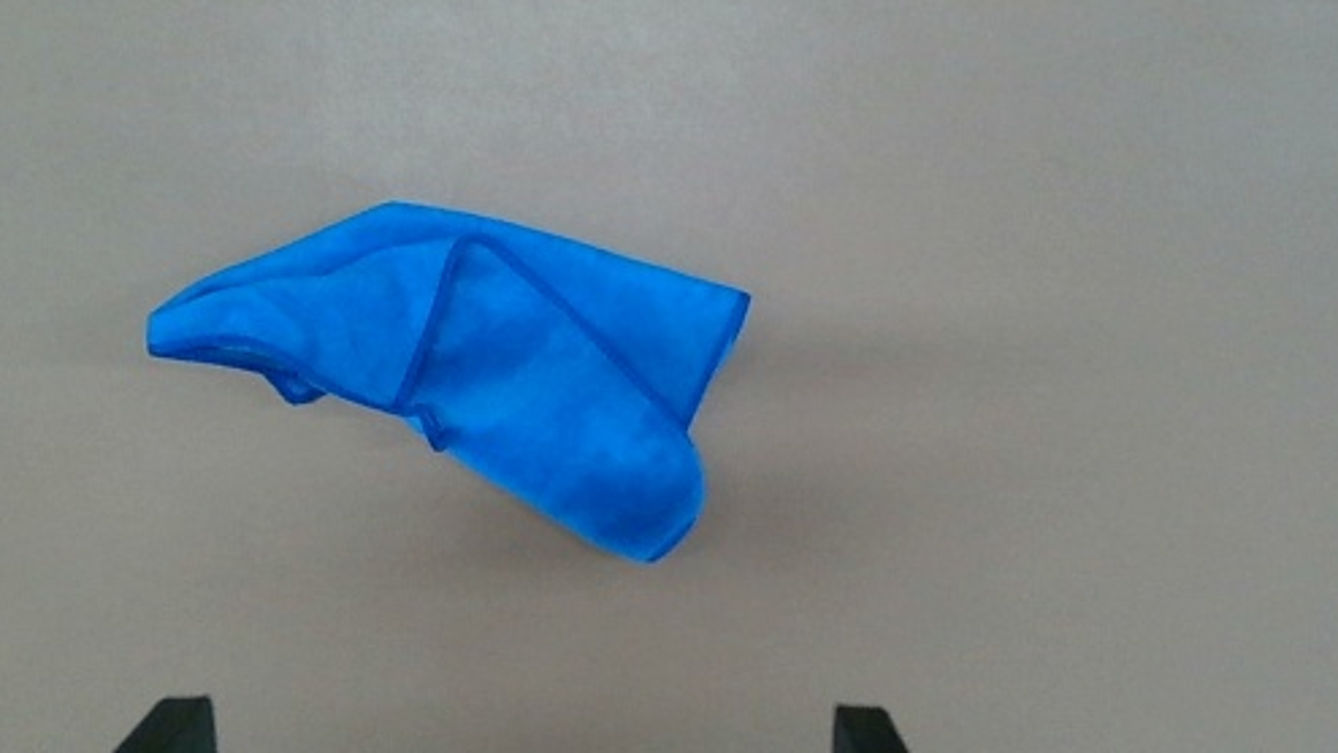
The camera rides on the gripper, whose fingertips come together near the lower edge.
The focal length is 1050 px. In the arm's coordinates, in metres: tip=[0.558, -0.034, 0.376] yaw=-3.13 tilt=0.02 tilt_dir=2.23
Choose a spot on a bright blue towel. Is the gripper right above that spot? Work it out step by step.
Bright blue towel: at (551, 361)
Where the gripper would land: (563, 364)
Error right in the image ≈ -0.006 m
Error up in the image ≈ 0.001 m
Image right, in the arm's axes = (cos(yaw), sin(yaw)) = (cos(-3.13), sin(-3.13)) = (-1.000, -0.012)
Image up, in the arm's axes = (-sin(yaw), cos(yaw)) = (0.012, -1.000)
Move = error right × image right + error up × image up = -0.006 × (-1.000, -0.012) + 0.001 × (0.012, -1.000) = (0.006, -0.001) m
New position = tip + move = (0.558, -0.034) + (0.006, -0.001) = (0.564, -0.035) m
Distance to move = √(0.006² + (-0.001)²) = 0.006 m
Lined up (within 0.02 m)? 0.006 < 0.02, so yes
